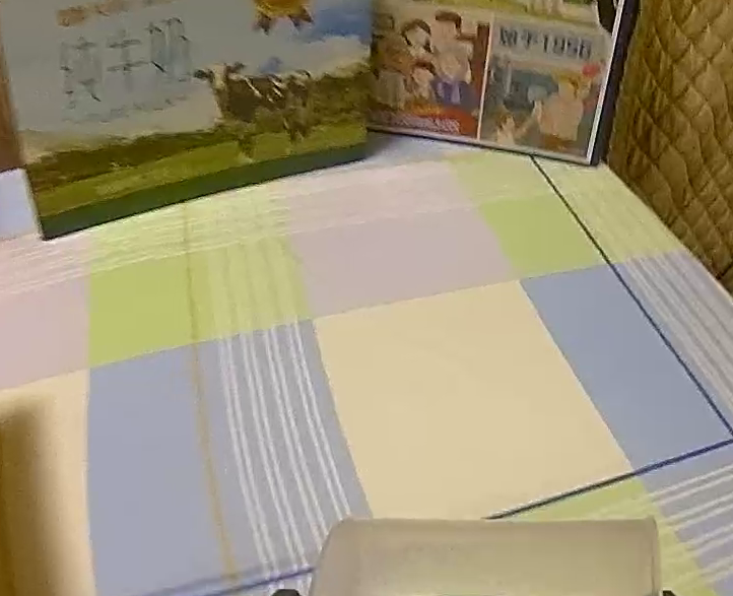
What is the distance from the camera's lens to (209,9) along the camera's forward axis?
504 mm

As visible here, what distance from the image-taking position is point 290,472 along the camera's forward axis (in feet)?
1.292

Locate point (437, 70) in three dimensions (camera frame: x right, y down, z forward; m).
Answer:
(0.055, -0.197, 0.630)

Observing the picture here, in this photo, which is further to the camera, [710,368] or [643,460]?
[710,368]

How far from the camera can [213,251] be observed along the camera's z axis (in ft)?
1.790

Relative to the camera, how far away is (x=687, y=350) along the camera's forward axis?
46.9 cm

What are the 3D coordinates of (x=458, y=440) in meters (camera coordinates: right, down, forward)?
(0.050, 0.078, 0.412)

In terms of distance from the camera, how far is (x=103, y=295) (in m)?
0.509

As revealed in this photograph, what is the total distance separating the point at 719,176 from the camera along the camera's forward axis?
32.49 inches

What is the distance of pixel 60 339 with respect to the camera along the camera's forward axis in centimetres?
47.4

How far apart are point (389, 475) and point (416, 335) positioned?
4.35 inches

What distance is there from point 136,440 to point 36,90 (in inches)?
10.21

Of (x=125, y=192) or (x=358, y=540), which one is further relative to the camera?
(x=125, y=192)

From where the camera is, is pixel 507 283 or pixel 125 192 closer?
pixel 507 283

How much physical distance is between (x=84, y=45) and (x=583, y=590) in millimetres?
486

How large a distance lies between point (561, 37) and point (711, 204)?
1.228ft

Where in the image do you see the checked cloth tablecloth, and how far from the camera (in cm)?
[456,377], 44.9 cm

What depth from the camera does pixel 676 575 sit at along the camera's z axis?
0.340 m
